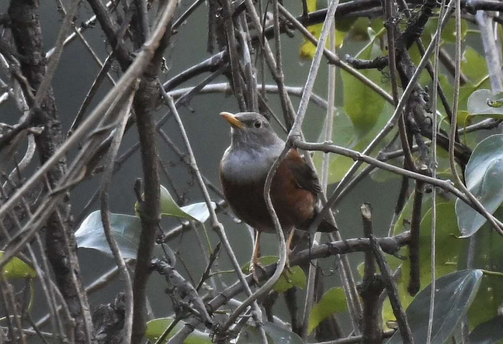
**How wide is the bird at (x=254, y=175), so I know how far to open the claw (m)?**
~0.085 m

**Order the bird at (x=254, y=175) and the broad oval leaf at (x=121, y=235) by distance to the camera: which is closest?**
the broad oval leaf

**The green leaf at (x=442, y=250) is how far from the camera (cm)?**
~73.1 cm

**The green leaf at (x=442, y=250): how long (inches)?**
~4.5 in

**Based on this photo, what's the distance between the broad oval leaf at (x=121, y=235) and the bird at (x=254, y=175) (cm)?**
~17.8 cm

